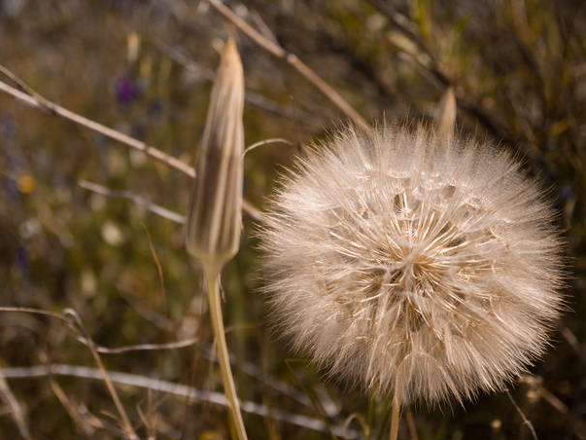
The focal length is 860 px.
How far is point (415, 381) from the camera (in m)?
0.198
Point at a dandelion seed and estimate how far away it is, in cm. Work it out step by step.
Pixel: (413, 264)
Edge pixels: (270, 211), (556, 316)
Size in pixels = √((556 - 270)² + (316 - 211)²) = 305 px
Actual size ≈ 7.3 cm
Depth = focal length · actual size / size in pixels = 860 · 7.3 / 305 = 20.6 cm
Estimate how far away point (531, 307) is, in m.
0.203
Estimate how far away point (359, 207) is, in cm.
21.7
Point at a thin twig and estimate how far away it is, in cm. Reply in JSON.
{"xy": [106, 379], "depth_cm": 22.5}
